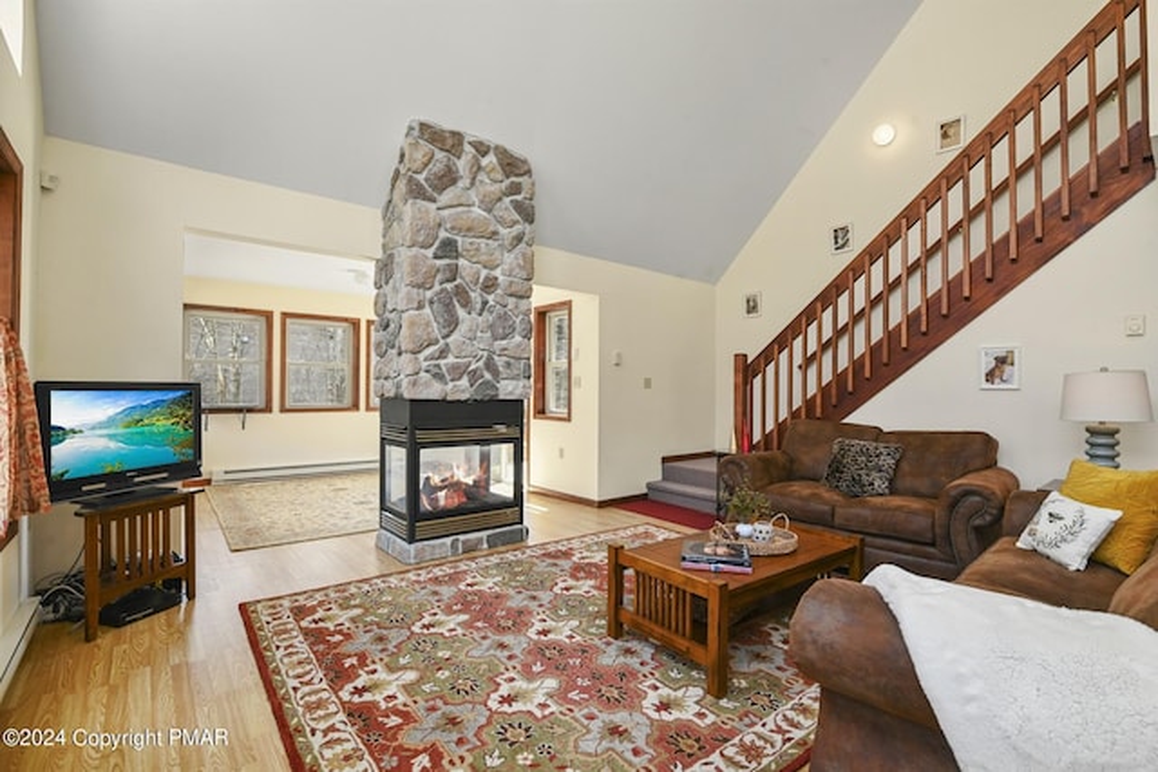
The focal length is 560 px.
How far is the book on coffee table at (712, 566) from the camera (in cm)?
233.4
